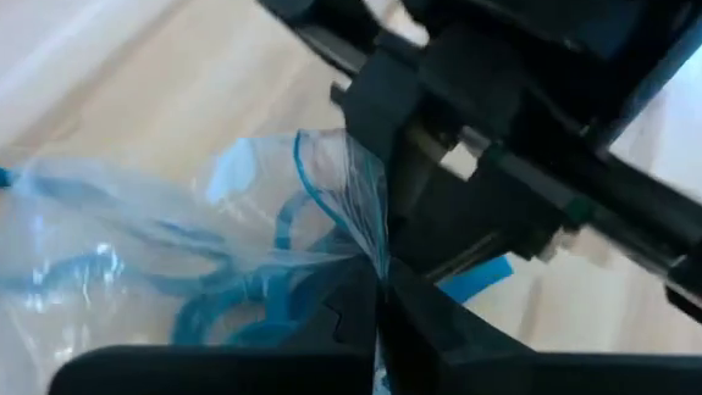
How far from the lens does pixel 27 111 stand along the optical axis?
21.9cm

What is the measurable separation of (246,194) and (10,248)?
0.377 feet

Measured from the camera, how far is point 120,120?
0.726 ft

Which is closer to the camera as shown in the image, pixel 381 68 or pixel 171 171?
pixel 381 68

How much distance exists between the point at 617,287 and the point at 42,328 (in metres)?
0.275

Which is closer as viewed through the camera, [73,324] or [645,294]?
[73,324]

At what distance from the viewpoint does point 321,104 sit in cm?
23.7

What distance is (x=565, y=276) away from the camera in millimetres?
203

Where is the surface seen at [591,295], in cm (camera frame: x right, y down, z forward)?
(12.1, 4.9, 20.0)

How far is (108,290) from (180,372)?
175mm

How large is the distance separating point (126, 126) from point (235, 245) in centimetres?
10.3

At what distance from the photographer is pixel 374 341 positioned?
6.2 centimetres

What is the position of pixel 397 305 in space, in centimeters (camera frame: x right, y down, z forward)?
(0.9, 2.1, 7.8)

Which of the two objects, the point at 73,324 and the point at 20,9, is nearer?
the point at 73,324

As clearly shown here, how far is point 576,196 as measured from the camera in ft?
0.311

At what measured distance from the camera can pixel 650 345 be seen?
19.1 cm

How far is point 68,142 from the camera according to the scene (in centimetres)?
21.3

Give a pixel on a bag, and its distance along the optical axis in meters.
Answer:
(164, 250), 0.185 meters
